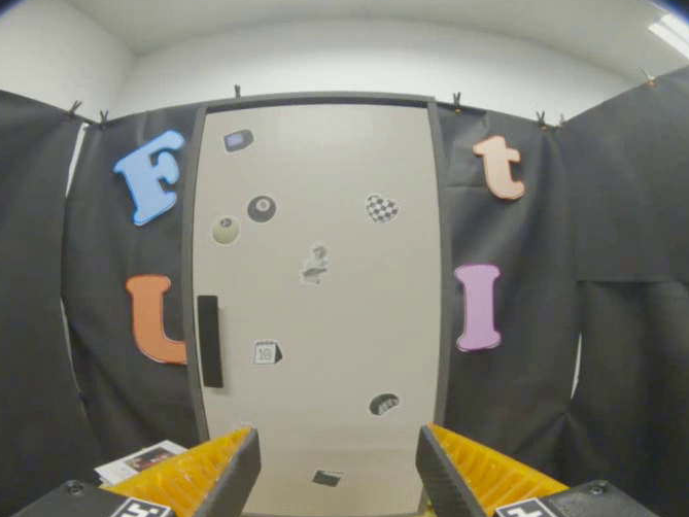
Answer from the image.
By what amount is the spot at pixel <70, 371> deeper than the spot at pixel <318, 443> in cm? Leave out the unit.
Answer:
31.6
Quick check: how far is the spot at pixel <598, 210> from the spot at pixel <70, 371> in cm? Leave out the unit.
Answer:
196.1
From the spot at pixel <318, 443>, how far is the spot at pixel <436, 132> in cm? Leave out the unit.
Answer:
60.1
